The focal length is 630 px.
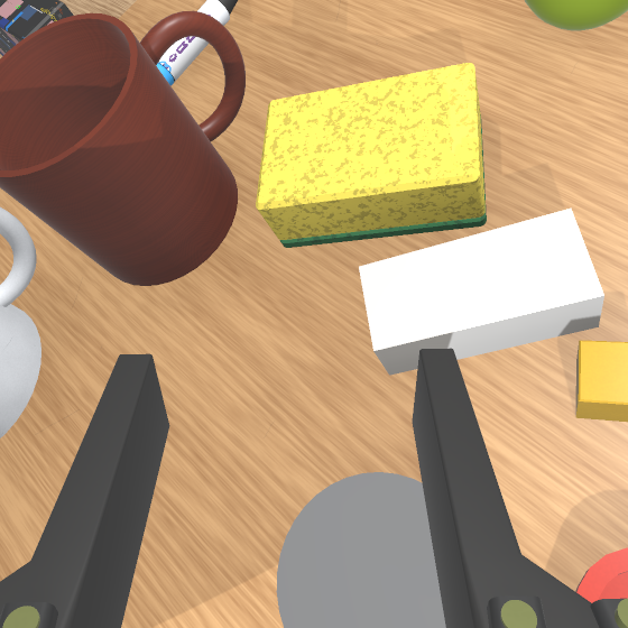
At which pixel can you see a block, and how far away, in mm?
(482, 292), 220 mm

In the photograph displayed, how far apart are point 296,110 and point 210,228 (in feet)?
0.217

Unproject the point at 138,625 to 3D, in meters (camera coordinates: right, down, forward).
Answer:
(-0.067, 0.118, 0.237)

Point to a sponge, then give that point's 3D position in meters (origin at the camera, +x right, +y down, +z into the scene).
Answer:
(375,159), at (0.024, -0.061, 0.249)

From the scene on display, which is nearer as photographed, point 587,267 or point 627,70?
point 587,267

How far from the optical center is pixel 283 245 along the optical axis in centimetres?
28.6

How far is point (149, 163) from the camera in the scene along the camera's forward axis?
247 millimetres

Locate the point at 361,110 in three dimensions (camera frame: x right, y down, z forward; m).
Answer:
(0.020, -0.085, 0.262)

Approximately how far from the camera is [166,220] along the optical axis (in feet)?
0.884

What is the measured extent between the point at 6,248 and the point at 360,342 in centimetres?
21.8

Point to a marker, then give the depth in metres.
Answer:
[192, 45], 0.354 metres

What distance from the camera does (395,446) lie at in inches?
9.22

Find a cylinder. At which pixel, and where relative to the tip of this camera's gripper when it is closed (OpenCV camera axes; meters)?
[361,559], offset (0.018, 0.046, 0.024)

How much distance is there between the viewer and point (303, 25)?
1.140 ft

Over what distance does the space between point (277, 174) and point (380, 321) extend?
8.0 centimetres

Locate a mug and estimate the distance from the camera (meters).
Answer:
[138, 155], 0.241 meters

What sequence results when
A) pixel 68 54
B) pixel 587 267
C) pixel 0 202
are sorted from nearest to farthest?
pixel 587 267 → pixel 68 54 → pixel 0 202

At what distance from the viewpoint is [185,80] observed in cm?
36.0

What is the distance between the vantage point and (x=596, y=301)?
0.208 metres

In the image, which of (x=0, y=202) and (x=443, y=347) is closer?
(x=443, y=347)

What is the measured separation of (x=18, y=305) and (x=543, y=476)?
0.267m

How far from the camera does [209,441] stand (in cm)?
26.0
